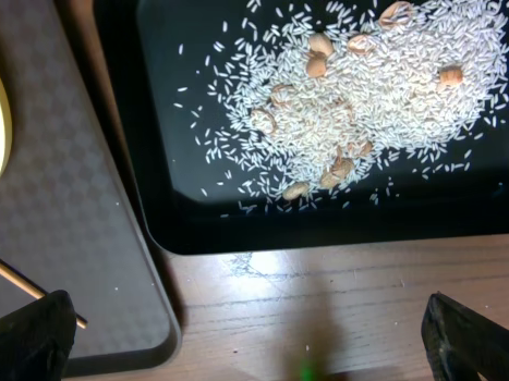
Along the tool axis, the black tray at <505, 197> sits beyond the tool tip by 0.16 m.
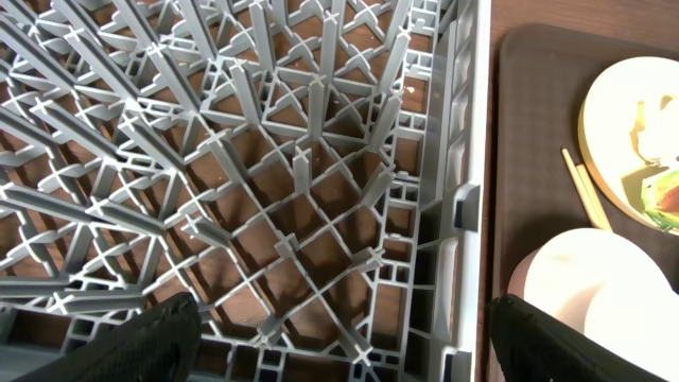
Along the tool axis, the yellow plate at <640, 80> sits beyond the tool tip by 0.29 m.
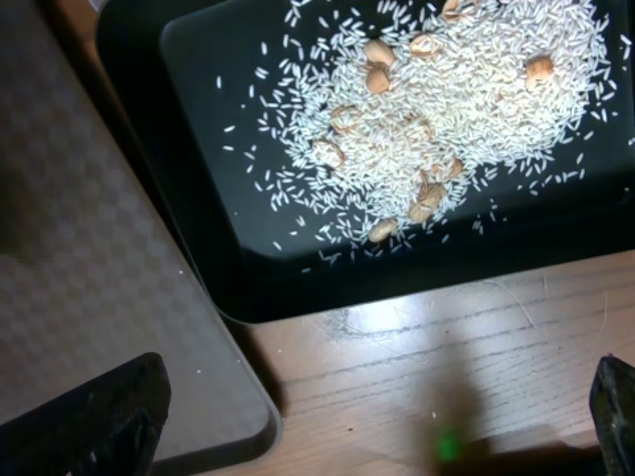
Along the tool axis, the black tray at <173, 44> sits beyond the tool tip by 0.19 m.
